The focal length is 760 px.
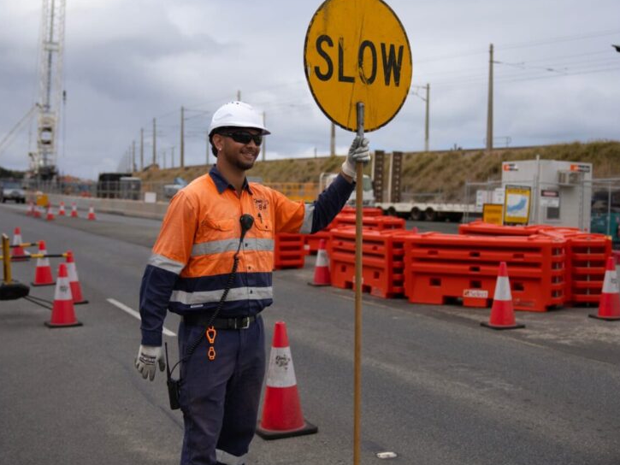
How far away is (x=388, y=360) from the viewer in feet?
26.3

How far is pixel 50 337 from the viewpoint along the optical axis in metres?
9.48

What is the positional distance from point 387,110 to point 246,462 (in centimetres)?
261

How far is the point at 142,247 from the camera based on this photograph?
22129 mm

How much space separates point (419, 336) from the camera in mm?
9304

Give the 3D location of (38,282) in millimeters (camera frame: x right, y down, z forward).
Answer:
(-4929, 907, 14051)

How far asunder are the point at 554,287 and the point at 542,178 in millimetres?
15137

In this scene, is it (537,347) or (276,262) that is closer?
(537,347)

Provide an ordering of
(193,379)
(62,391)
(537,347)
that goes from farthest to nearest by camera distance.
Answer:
(537,347), (62,391), (193,379)

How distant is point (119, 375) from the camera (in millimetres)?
7486

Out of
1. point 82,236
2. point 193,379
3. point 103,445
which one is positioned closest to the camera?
point 193,379

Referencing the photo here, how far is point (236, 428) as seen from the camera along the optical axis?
12.2 feet

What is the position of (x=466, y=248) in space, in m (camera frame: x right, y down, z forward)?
(2.36, 0.24, 11.46)

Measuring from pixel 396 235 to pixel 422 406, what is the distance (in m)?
6.26

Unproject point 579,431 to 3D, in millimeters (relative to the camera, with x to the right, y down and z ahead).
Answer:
(2014, 1487, 5644)

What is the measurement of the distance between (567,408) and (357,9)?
3966 millimetres

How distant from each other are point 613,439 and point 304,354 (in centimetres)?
368

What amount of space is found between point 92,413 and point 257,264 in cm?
326

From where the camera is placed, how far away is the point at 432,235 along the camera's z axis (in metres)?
12.1

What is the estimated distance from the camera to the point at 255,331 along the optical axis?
367cm

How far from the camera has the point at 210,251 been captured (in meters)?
3.56

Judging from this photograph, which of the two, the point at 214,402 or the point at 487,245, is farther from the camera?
the point at 487,245

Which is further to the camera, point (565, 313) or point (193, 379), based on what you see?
point (565, 313)
